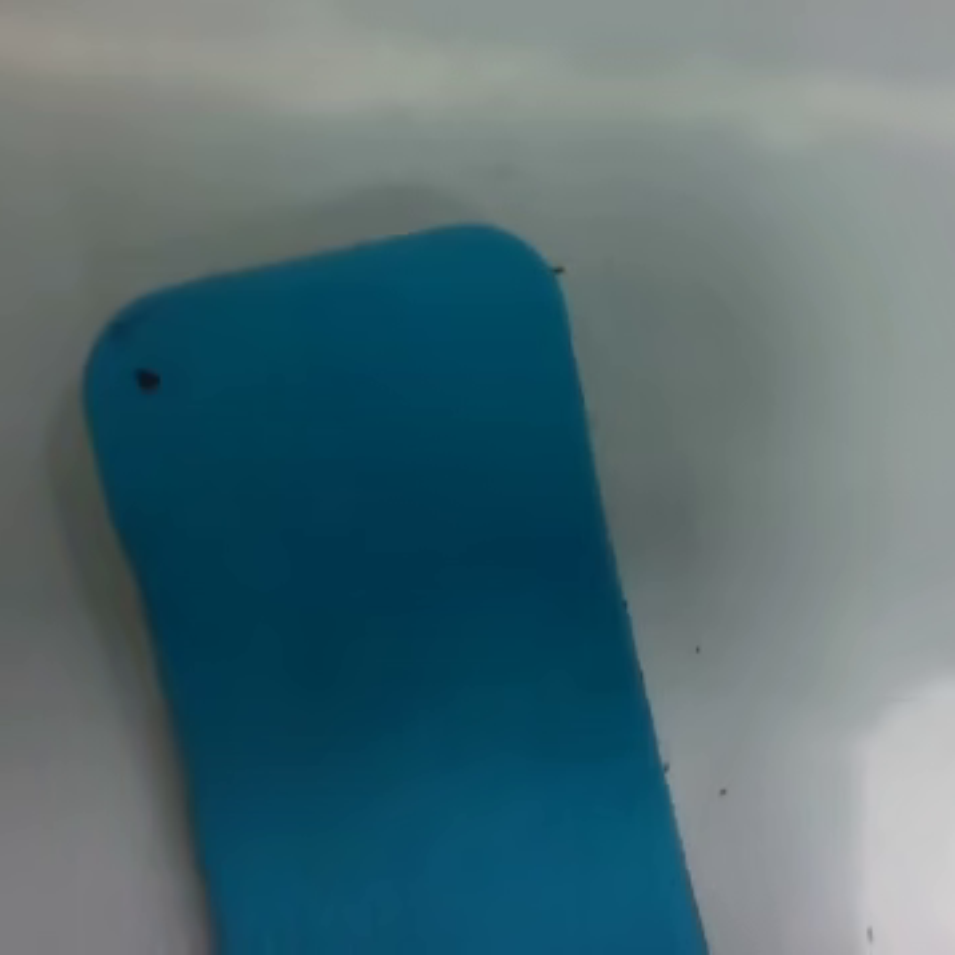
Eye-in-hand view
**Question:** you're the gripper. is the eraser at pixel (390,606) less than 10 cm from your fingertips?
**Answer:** yes

